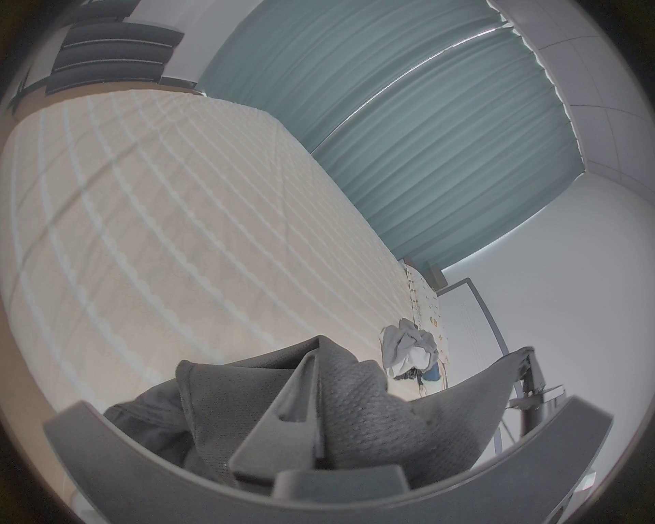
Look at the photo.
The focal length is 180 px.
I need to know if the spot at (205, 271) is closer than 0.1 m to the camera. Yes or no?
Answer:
No
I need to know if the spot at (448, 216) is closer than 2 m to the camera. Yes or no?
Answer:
Yes
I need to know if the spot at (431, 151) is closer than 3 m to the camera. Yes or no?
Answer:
Yes
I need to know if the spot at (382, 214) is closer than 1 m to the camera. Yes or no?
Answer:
No
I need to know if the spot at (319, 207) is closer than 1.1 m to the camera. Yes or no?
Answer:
Yes
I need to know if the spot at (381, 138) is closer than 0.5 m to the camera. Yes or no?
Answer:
No
